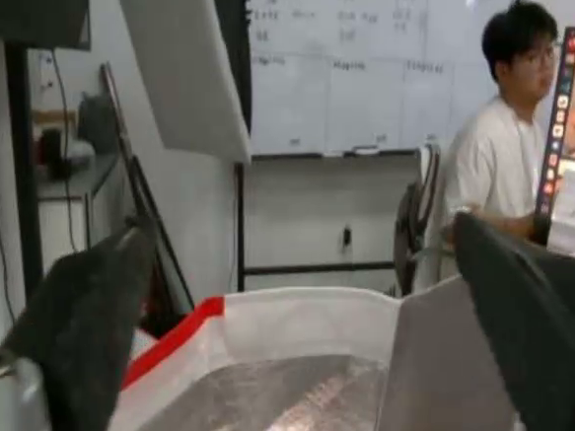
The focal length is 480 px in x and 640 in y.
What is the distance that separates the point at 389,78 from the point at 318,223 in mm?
774

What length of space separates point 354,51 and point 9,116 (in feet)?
6.33

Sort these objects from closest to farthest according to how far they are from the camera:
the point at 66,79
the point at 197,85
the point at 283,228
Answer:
the point at 197,85
the point at 66,79
the point at 283,228

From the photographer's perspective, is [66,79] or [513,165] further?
[66,79]

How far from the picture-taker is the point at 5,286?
1.25m

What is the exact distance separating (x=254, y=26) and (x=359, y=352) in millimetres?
2519

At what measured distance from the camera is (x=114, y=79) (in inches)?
103.36

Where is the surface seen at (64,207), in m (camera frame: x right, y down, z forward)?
(-0.763, -0.020, 1.622)

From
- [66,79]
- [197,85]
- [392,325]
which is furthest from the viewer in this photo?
[66,79]

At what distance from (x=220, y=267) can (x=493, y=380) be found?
2757 millimetres

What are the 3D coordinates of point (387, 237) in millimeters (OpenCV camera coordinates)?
(646, 106, 3135)

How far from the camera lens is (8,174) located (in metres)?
1.27

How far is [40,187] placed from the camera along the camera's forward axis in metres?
1.66

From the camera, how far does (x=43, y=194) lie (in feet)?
5.32

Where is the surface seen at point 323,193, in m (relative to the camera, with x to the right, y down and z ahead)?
(0.226, -0.100, 2.998)

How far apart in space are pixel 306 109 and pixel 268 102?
0.22 metres

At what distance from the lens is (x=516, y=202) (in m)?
1.81

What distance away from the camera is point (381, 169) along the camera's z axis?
3044mm

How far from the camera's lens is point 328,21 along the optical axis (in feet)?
8.86

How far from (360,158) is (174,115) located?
4.323 feet

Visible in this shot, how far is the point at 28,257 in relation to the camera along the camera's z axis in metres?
1.27

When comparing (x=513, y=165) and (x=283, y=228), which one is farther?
(x=283, y=228)

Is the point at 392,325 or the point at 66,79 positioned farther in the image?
the point at 66,79
